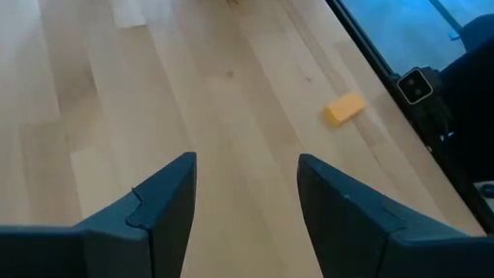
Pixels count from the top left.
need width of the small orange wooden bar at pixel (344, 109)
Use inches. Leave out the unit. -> 1.3
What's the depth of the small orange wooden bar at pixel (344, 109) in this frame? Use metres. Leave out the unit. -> 0.450
